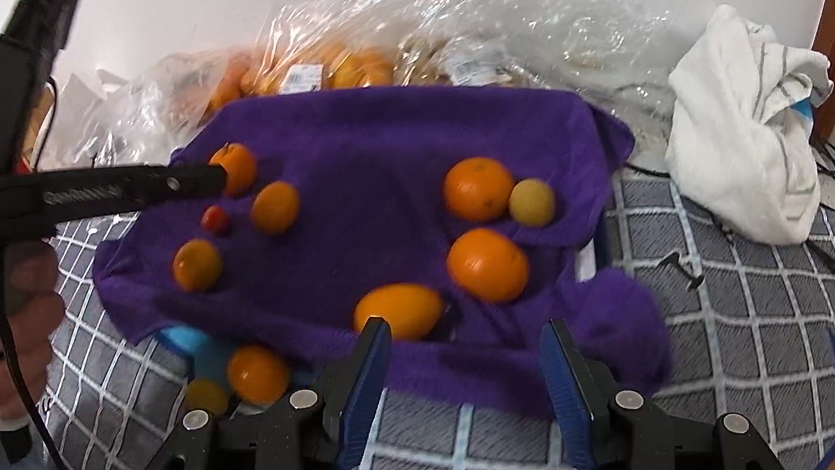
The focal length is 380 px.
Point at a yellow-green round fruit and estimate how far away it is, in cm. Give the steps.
Position in the image: (534, 200)
Edges: (532, 178), (532, 226)
Span in the image = 226 - 178 = 48 px
Physical span ≈ 2.8 cm
Distance from the camera = focal length · physical span / span in the image = 380 · 2.8 / 48 = 22.2 cm
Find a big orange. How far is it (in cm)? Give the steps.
Position in the image: (487, 263)
Edges: (452, 246), (525, 285)
Span in the image = √((525 - 452)² + (285 - 246)²) = 83 px
Physical span ≈ 4.0 cm
Distance from the camera = focal length · physical span / span in the image = 380 · 4.0 / 83 = 18.3 cm
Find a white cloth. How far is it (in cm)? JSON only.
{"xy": [740, 156], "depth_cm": 18.3}
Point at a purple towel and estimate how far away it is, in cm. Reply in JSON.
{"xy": [368, 159], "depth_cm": 27.7}
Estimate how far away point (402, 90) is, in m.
0.281
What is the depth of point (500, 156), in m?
0.267
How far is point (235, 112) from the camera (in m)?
0.297
